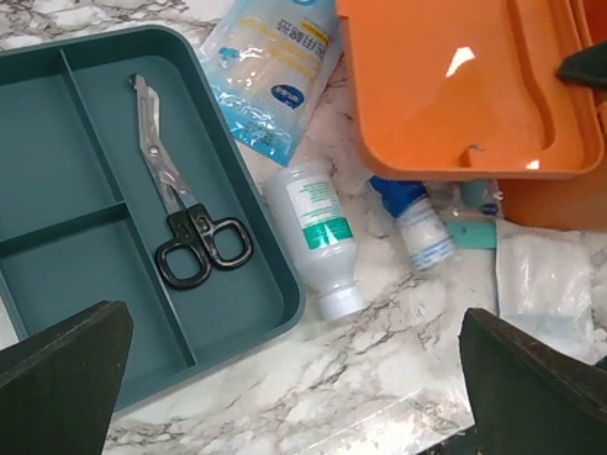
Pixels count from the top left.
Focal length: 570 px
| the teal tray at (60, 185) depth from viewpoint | 13.7 inches. |
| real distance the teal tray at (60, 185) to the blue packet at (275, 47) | 7.0 inches. |
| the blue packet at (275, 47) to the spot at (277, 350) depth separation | 2.2 inches. |
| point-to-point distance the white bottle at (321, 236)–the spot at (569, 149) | 6.6 inches. |
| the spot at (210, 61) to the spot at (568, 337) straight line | 13.6 inches. |
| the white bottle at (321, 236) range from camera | 13.8 inches. |
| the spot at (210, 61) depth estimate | 15.9 inches. |
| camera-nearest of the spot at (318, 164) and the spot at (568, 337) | The spot at (318, 164). |
